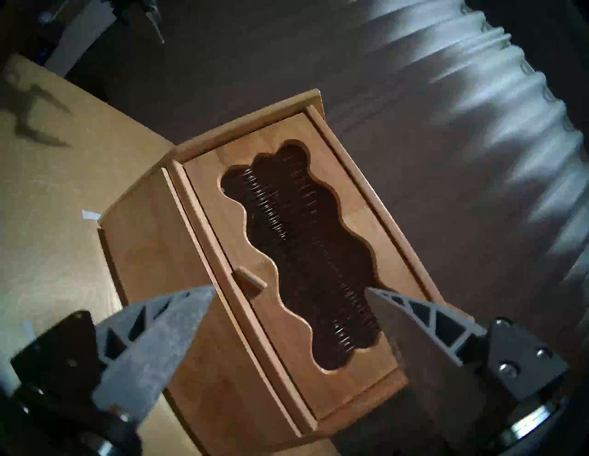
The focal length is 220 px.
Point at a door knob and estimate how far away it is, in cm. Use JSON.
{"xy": [249, 281], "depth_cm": 26.1}
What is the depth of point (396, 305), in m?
0.085
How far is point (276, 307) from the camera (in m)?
0.260
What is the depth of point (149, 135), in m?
0.594
